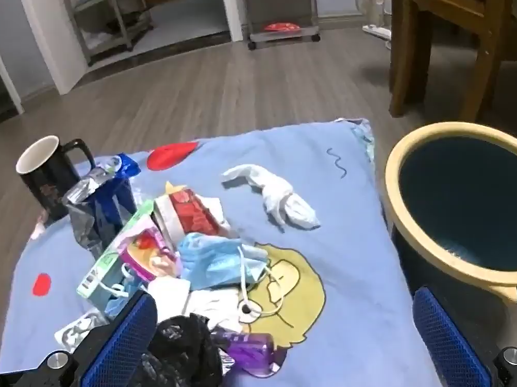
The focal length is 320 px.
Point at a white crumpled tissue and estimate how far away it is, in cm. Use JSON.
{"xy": [285, 193], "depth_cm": 34.9}
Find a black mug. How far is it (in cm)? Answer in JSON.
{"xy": [48, 177], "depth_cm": 35.2}
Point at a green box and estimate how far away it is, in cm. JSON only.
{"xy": [115, 254], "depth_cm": 27.3}
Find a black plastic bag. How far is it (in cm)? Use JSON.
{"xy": [177, 373], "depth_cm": 17.6}
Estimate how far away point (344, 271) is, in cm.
30.7
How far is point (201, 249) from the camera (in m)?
0.27
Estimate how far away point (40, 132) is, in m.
1.22
